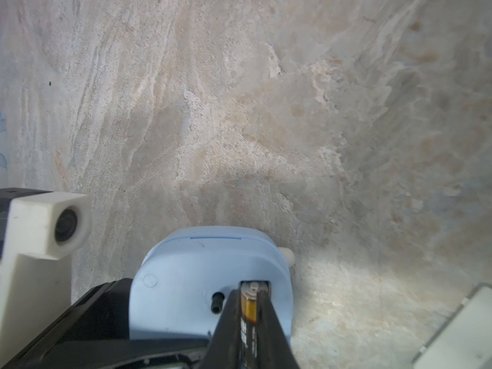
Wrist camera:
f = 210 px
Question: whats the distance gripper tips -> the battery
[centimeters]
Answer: 0.8 cm.

